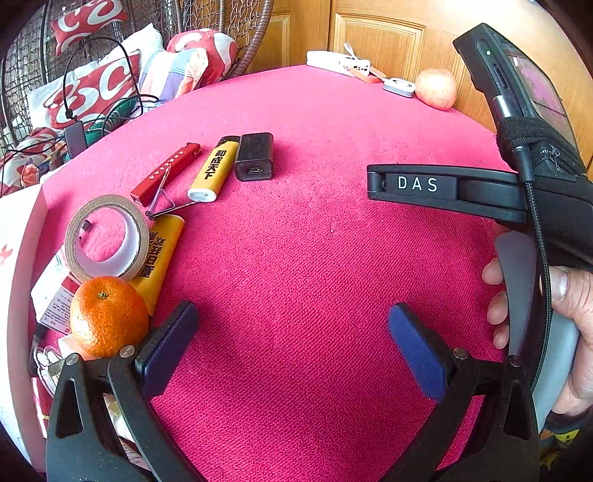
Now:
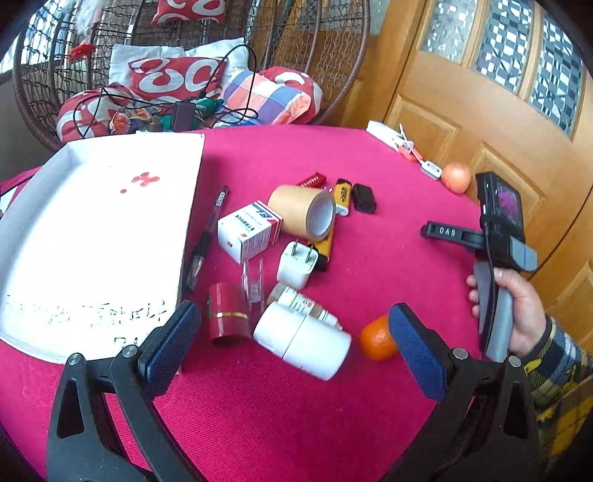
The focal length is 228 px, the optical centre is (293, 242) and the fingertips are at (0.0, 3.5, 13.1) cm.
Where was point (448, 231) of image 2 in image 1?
[419, 183]
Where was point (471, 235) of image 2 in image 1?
[485, 184]
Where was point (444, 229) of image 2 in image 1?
[408, 179]
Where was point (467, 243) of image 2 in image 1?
[477, 208]
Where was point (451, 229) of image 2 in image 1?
[427, 177]
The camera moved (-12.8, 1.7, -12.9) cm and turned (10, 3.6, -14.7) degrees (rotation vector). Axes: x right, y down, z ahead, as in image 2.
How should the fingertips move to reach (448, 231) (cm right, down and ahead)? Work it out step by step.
Same point in image 1: (419, 183)
Lens distortion: too large to triangulate
Depth ≈ 21.9 cm
Right of the camera ≈ 17.8 cm
Down from the camera ≈ -1.2 cm
From the fingertips = (right, down, depth) − fingertips = (17.8, -1.2, 21.9) − (0.0, 3.5, 13.1) = (17.8, -4.7, 8.8) cm
Between the fingers? no
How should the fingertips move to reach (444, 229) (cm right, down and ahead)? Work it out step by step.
Same point in image 1: (408, 179)
Lens distortion: too large to triangulate
Depth ≈ 22.4 cm
Right of the camera ≈ 17.6 cm
Down from the camera ≈ -1.5 cm
From the fingertips = (right, down, depth) − fingertips = (17.6, -1.5, 22.4) − (0.0, 3.5, 13.1) = (17.6, -5.0, 9.3) cm
Between the fingers? no
